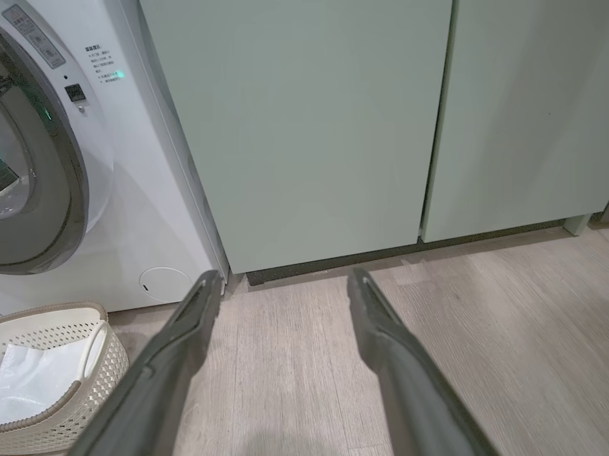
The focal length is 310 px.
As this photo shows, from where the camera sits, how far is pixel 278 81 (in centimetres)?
45.2

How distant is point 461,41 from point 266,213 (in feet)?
1.347

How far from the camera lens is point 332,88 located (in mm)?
472

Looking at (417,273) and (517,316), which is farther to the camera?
(417,273)

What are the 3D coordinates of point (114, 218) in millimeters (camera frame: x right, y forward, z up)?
(-350, 546, 17)

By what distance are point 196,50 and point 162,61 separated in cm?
4.9

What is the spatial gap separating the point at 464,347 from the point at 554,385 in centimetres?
13.8

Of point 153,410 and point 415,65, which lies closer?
point 153,410

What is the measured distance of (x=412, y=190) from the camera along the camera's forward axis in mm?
612

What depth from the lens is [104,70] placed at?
1.306ft

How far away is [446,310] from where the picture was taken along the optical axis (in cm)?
65.1

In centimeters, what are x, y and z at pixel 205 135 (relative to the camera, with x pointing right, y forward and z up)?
(-15.6, 48.2, 14.7)

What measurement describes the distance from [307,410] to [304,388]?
0.037m

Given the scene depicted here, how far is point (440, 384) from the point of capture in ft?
0.221

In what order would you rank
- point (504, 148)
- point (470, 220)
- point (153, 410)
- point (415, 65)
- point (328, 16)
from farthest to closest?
point (470, 220) → point (504, 148) → point (415, 65) → point (328, 16) → point (153, 410)

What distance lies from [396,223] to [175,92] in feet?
1.560

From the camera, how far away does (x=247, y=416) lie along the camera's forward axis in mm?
516

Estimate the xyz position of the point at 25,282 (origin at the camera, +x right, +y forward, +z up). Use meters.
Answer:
(-0.602, 0.613, -0.119)

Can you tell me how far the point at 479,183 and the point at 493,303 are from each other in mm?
245

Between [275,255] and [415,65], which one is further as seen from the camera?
[275,255]

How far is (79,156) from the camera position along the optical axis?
0.436 metres

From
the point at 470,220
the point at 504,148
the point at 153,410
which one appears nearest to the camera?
the point at 153,410

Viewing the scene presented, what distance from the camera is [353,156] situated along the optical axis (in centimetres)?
54.8
